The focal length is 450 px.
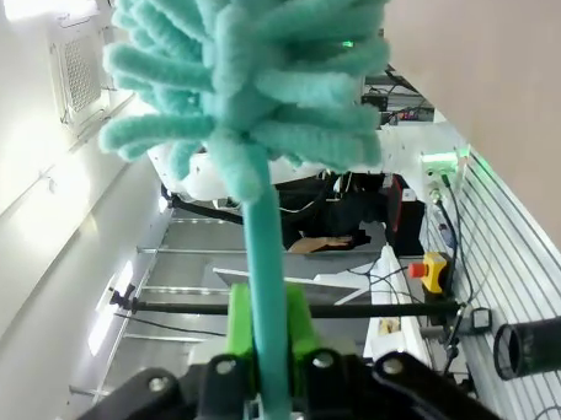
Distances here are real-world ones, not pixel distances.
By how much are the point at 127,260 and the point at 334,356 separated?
3.999m

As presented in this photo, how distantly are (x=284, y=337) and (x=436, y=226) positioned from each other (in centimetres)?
104.6

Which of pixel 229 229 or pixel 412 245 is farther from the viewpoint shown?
pixel 229 229

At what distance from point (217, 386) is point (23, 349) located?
2695mm

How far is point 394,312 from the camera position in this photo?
70.0 centimetres

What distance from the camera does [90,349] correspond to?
3020 mm

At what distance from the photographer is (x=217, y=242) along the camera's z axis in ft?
15.278

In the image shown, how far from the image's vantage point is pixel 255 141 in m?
0.113

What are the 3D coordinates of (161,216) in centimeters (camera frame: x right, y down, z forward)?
(-131.8, 8.1, 478.6)

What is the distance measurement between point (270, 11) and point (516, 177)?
0.442 metres

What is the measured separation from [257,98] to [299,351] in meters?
0.071

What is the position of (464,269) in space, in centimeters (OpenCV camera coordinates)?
(40.5, 13.3, 91.0)

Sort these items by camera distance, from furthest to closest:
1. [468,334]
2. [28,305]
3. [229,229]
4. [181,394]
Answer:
[229,229]
[28,305]
[468,334]
[181,394]

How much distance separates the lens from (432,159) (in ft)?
3.064

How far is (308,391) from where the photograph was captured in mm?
105

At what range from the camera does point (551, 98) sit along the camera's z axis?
36.4 cm

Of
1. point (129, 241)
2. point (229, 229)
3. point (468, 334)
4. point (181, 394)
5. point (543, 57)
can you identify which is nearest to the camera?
point (181, 394)

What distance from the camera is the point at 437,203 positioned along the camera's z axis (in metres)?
0.934

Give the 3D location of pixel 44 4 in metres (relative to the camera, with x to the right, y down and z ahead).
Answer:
(-1.509, -1.329, 2.343)

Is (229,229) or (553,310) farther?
(229,229)

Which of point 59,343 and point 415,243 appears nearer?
point 415,243

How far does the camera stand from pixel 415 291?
1.065 m

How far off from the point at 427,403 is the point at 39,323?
2.859 m
